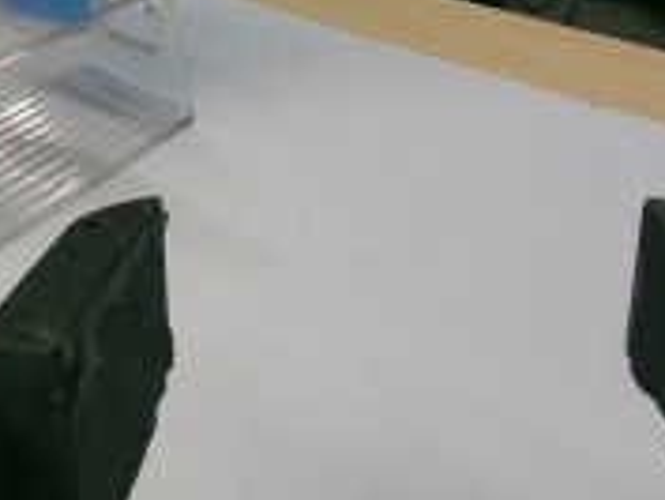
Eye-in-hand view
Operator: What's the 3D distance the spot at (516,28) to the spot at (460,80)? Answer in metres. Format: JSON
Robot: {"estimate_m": 0.096}
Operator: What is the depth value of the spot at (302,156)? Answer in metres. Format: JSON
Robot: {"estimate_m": 0.360}
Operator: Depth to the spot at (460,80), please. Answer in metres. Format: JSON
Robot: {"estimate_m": 0.394}
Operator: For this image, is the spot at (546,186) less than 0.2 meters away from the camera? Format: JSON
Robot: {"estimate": false}
